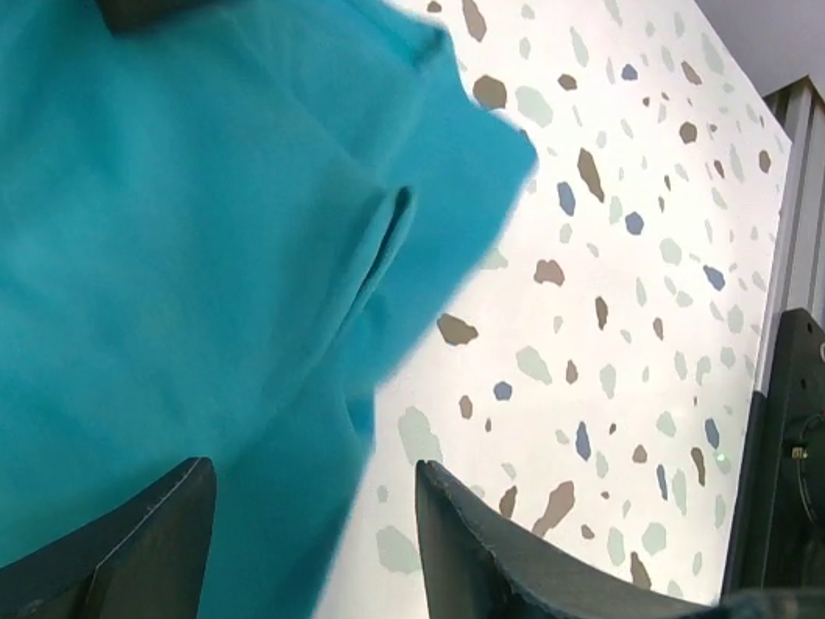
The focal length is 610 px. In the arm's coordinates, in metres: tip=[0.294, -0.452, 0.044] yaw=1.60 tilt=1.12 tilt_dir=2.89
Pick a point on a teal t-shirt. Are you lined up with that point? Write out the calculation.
Teal t-shirt: at (130, 256)
Going straight down, the gripper lands at: (266, 475)
Offset right in the image ≈ -0.041 m
Offset up in the image ≈ 0.057 m
Image right, in the arm's axes = (cos(yaw), sin(yaw)) = (cos(1.60), sin(1.60)) = (-0.029, 1.000)
Image up, in the arm's axes = (-sin(yaw), cos(yaw)) = (-1.000, -0.029)
Move = offset right × image right + offset up × image up = -0.041 × (-0.029, 1.000) + 0.057 × (-1.000, -0.029) = (-0.056, -0.043) m
New position = tip + move = (0.294, -0.452) + (-0.056, -0.043) = (0.238, -0.495) m
Distance to move = √((-0.056)² + (-0.043)²) = 0.071 m
Lined up (within 0.02 m)? 0.071 ≥ 0.02, so no
